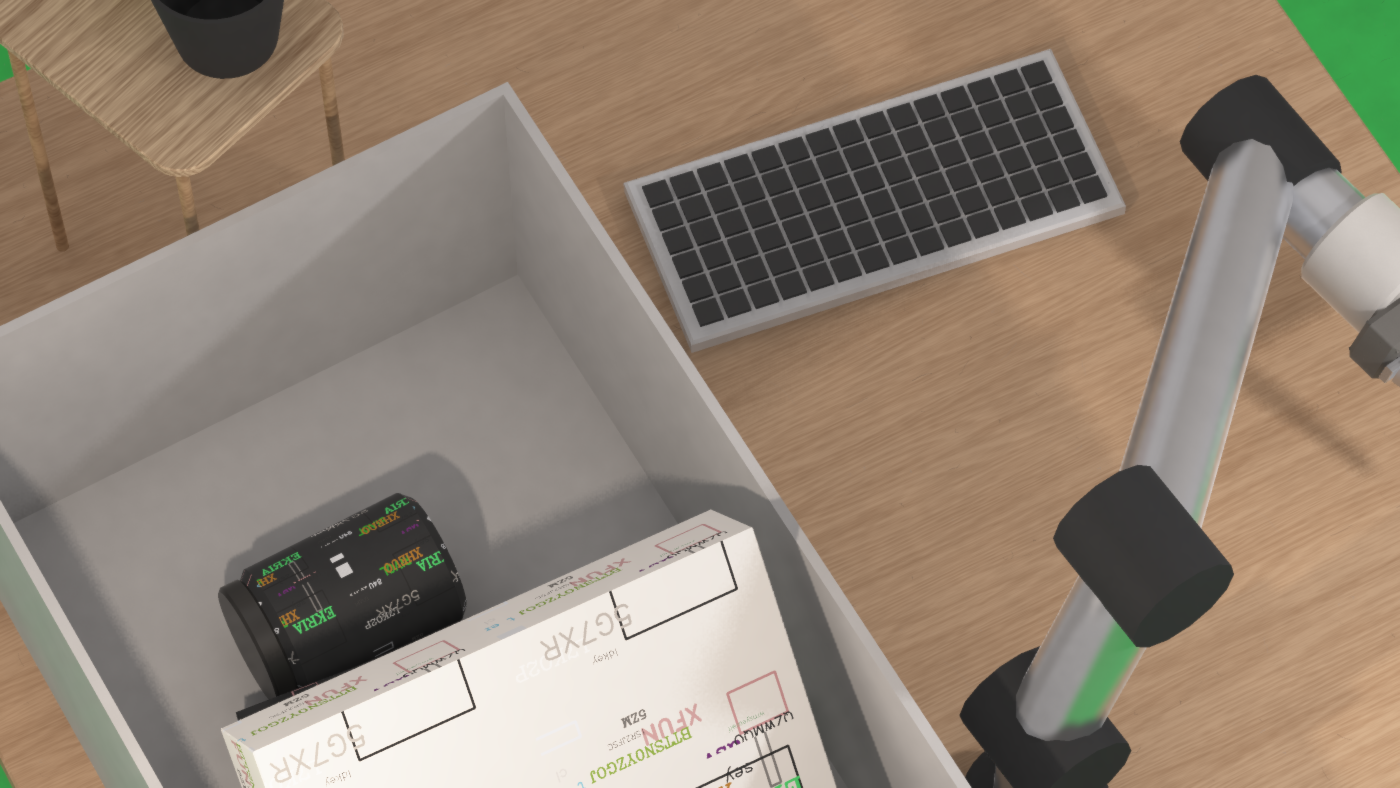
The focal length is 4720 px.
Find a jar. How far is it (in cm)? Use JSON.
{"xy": [343, 596], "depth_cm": 285.8}
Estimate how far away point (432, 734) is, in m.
2.626
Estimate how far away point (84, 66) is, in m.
2.821
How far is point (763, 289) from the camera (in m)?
3.042
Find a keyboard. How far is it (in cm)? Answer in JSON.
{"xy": [872, 199], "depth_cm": 307.4}
